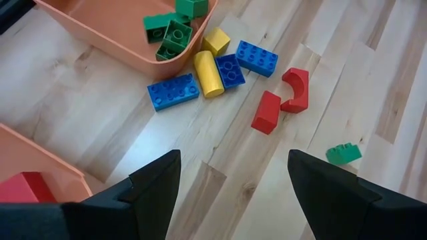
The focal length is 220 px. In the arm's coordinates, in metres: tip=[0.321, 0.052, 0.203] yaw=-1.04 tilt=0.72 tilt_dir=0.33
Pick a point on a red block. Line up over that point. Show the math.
Red block: at (27, 187)
Where the gripper would land: (198, 185)
Gap right in the image ≈ -0.183 m
Gap up in the image ≈ -0.007 m
Image right, in the arm's axes = (cos(yaw), sin(yaw)) = (cos(-1.04), sin(-1.04)) = (0.506, -0.862)
Image up, in the arm's axes = (-sin(yaw), cos(yaw)) = (0.862, 0.506)
Move = gap right · image right + gap up · image up = -0.183 · (0.506, -0.862) + (-0.007) · (0.862, 0.506) = (-0.099, 0.154) m
New position = tip + move = (0.321, 0.052) + (-0.099, 0.154) = (0.222, 0.206) m
Distance to move = √((-0.099)² + 0.154²) = 0.183 m
Lined up before moving (within 0.02 m)? 0.183 ≥ 0.02, so no
